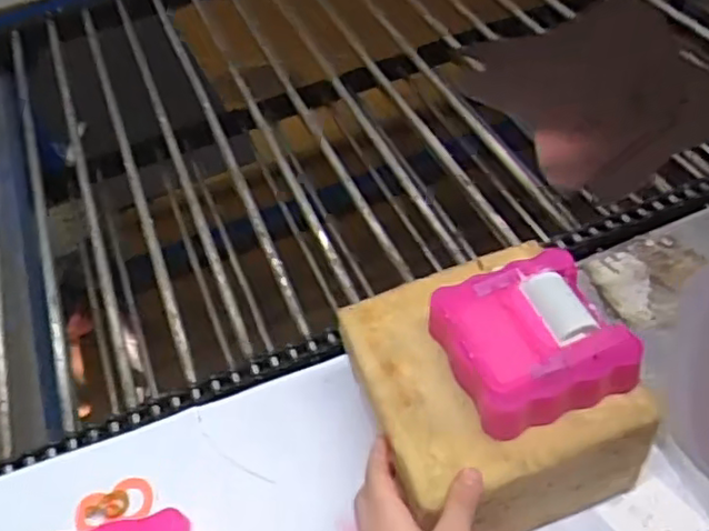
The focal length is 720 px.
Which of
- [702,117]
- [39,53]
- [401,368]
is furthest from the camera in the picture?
[39,53]

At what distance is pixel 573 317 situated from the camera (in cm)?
46.9

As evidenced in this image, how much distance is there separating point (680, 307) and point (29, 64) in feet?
3.427

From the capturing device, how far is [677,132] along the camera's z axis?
79.5 cm

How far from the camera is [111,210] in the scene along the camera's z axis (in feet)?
4.652

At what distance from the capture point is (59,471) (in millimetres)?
595

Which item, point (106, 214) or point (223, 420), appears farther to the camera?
point (106, 214)

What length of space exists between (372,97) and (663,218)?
2.905 ft

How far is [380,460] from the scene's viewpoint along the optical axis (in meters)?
0.459

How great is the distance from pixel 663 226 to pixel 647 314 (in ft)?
0.373

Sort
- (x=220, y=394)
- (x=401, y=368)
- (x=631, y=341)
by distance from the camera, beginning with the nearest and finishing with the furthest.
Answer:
(x=631, y=341) → (x=401, y=368) → (x=220, y=394)

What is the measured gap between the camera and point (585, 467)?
1.561ft

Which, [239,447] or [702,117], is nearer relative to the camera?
[239,447]

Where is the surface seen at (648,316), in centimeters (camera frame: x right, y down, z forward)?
(25.5, 4.4, 62.8)

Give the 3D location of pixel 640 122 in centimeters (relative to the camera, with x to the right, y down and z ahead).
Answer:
(32.4, -16.1, 81.9)

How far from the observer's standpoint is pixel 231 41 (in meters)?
1.304

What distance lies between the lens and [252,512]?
21.80 inches

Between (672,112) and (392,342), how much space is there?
0.500 meters

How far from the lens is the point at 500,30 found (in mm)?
1423

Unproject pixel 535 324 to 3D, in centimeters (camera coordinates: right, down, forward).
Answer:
(11.8, 3.9, 47.2)

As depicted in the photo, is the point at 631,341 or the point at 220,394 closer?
the point at 631,341

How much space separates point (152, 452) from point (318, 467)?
5.54 inches

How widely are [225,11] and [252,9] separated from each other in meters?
0.049
